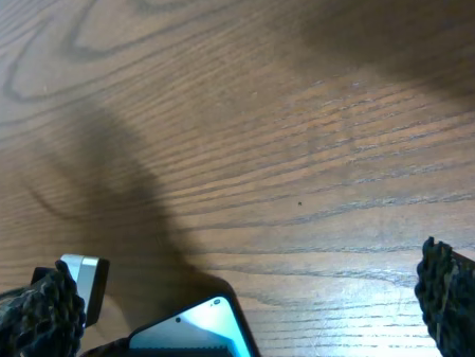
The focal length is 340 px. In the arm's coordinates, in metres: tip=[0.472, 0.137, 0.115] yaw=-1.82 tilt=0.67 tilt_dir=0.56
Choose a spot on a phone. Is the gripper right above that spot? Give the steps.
Phone: at (205, 331)
Spot straight below the gripper: (341, 226)
Error right in the picture ≈ -0.091 m
Error up in the picture ≈ -0.080 m
Picture right, in the arm's axes = (cos(yaw), sin(yaw)) = (cos(-1.82), sin(-1.82)) = (-0.247, -0.969)
Picture up, in the arm's axes = (-sin(yaw), cos(yaw)) = (0.969, -0.247)
Move = error right × picture right + error up × picture up = -0.091 × (-0.247, -0.969) + (-0.080) × (0.969, -0.247) = (-0.055, 0.108) m
Goal = tip + move = (0.472, 0.137) + (-0.055, 0.108) = (0.417, 0.245) m
Distance to move = √((-0.055)² + 0.108²) = 0.121 m
Lined up (within 0.02 m)? 0.121 ≥ 0.02, so no
